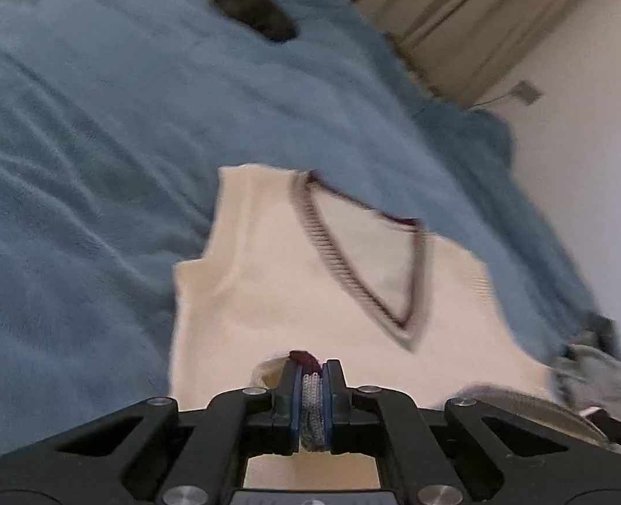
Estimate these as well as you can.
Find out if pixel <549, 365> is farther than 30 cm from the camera Yep
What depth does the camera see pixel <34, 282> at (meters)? Approximately 0.170 m
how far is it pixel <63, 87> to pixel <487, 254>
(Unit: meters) Approximately 0.595 m
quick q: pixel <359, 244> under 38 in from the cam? Yep
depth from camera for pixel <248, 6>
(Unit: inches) Approximately 37.6 in
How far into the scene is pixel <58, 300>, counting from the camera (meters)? Approximately 0.177 m
